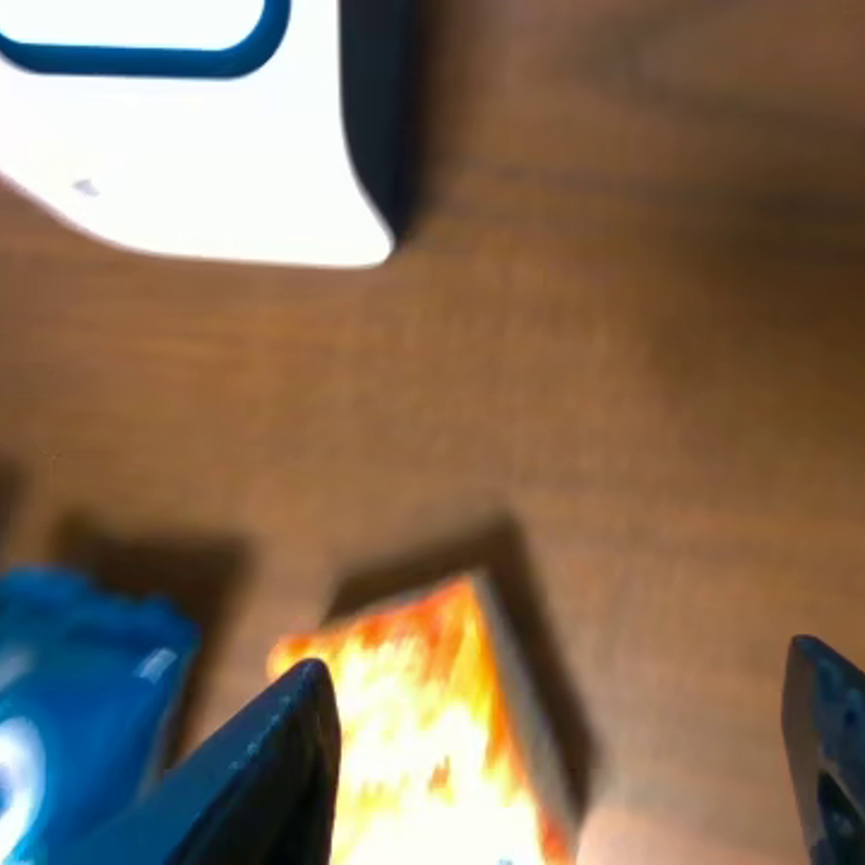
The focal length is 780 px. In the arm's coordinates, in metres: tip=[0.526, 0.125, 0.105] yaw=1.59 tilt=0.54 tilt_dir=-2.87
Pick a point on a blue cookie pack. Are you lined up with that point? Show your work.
Blue cookie pack: at (85, 652)
Going straight down, the gripper lands at: (605, 601)
Gap right in the image ≈ -0.129 m
Gap up in the image ≈ -0.013 m
Image right, in the arm's axes = (cos(yaw), sin(yaw)) = (cos(1.59), sin(1.59)) = (-0.019, 1.000)
Image up, in the arm's axes = (-sin(yaw), cos(yaw)) = (-1.000, -0.019)
Move = gap right · image right + gap up · image up = -0.129 · (-0.019, 1.000) + (-0.013) · (-1.000, -0.019) = (0.015, -0.129) m
New position = tip + move = (0.526, 0.125) + (0.015, -0.129) = (0.541, -0.004) m
Length of the move = √(0.015² + (-0.129)²) = 0.130 m
Lined up (within 0.02 m)? 0.130 ≥ 0.02, so no
